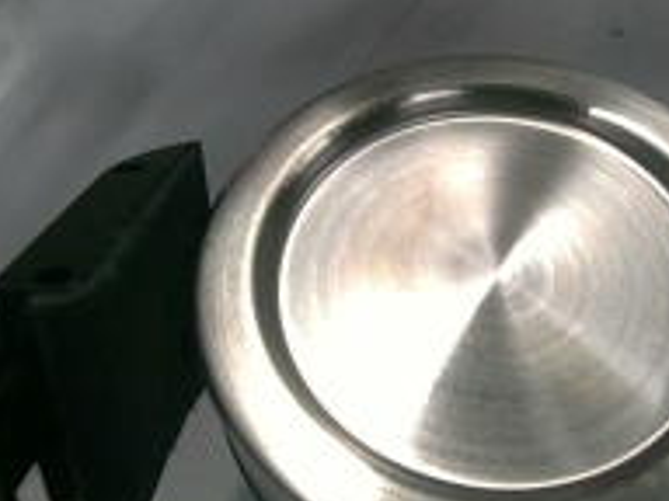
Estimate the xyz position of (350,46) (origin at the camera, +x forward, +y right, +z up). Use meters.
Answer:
(0.177, 0.004, 0.047)

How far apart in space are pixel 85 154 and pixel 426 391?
0.108 metres

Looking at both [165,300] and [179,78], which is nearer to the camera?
[165,300]

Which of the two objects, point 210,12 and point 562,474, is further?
point 210,12

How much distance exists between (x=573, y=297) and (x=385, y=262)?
0.073ft

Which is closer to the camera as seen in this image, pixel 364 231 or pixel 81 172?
pixel 364 231

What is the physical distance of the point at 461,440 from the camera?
3.05 inches

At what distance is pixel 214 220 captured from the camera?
0.093m

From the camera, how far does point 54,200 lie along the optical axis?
0.157 metres

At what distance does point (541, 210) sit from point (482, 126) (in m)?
0.014

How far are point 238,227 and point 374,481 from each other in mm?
34

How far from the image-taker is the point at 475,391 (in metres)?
0.080

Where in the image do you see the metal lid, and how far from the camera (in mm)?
(500, 325), 84 mm

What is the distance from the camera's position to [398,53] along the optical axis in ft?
0.573

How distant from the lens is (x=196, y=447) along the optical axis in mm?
128

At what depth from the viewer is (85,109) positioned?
6.71 inches

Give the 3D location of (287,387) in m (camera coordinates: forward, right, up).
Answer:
(0.080, -0.005, -0.014)

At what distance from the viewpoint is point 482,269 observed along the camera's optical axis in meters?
0.088
